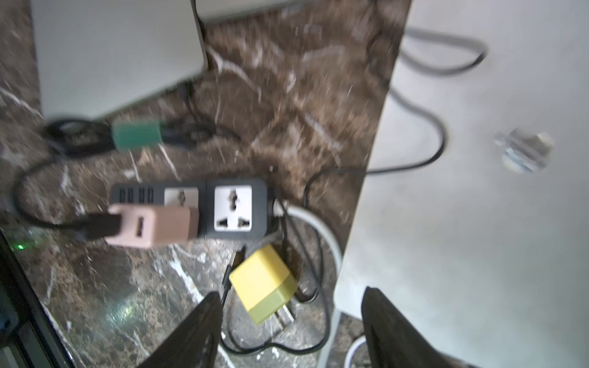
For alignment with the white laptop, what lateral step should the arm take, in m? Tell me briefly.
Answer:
0.139m to the right or so.
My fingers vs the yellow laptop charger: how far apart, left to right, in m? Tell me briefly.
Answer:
0.024m to the left, approximately.
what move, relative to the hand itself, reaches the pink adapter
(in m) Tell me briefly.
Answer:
0.092m to the left, 0.004m up and 0.045m forward, gripper frame.
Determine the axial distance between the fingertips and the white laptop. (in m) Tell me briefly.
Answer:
Approximately 0.071m.
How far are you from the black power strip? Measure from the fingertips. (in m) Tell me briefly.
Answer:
Around 0.098m to the black power strip.
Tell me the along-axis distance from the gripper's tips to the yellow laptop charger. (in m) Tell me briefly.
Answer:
Estimated 0.052m.
